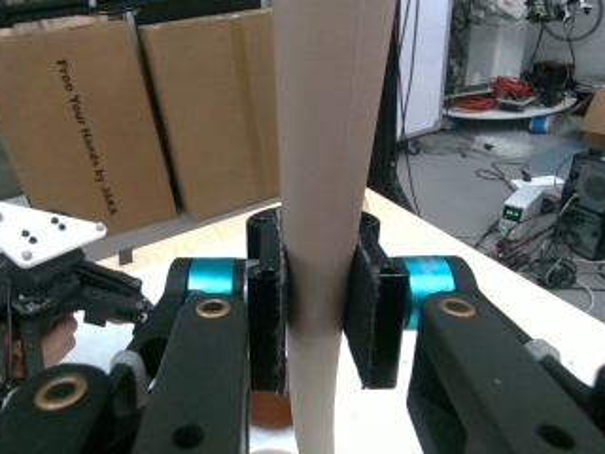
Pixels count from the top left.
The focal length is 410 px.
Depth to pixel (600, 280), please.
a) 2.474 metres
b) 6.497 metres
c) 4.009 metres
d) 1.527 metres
d
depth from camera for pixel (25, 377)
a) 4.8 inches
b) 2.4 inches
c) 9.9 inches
c
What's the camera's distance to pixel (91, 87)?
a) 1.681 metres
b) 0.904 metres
a
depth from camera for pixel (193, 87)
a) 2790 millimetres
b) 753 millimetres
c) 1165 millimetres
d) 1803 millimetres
d
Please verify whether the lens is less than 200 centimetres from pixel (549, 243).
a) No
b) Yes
b
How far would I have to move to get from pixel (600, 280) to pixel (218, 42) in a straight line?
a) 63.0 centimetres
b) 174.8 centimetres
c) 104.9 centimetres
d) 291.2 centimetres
b
